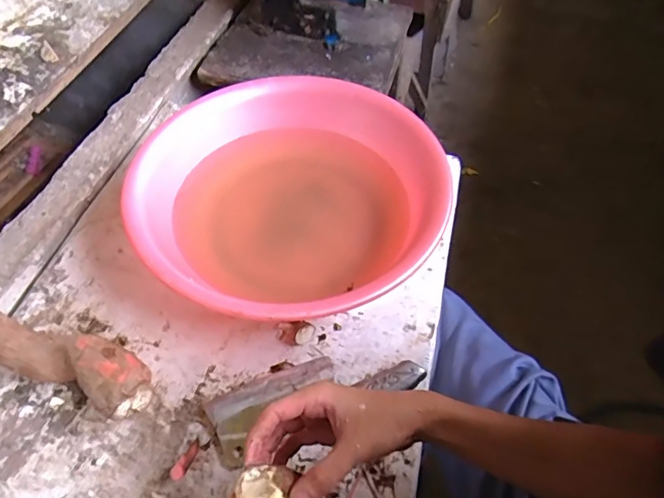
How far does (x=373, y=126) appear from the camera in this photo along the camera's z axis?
0.741m

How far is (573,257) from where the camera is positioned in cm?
146.8

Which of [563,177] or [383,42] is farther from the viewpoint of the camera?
[563,177]

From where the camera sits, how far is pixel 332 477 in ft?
1.202

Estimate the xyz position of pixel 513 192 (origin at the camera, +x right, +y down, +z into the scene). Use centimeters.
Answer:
(60.8, -18.8, 159.5)

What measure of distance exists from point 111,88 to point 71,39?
497 mm

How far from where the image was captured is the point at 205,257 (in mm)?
655

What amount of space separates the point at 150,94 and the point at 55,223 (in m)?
0.308

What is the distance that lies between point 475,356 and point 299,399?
0.318 metres

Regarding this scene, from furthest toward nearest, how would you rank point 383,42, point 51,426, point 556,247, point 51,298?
point 556,247 → point 383,42 → point 51,298 → point 51,426

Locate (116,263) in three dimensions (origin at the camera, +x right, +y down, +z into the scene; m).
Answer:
(-0.302, 0.020, 0.701)

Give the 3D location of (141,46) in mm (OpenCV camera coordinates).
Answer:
(-490, -524, 1276)

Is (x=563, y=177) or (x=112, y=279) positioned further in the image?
(x=563, y=177)

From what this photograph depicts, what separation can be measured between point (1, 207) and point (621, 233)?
6.135ft

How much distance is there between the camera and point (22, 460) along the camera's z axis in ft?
1.805

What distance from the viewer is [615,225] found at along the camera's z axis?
57.49 inches

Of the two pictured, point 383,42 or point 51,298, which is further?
point 383,42

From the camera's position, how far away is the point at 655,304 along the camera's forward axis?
4.334ft

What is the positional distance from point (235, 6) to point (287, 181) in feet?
1.873

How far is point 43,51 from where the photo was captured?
918mm

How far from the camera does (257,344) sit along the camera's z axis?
62.5 centimetres

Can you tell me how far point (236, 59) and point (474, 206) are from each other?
0.930m

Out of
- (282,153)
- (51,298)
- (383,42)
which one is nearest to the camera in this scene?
(51,298)
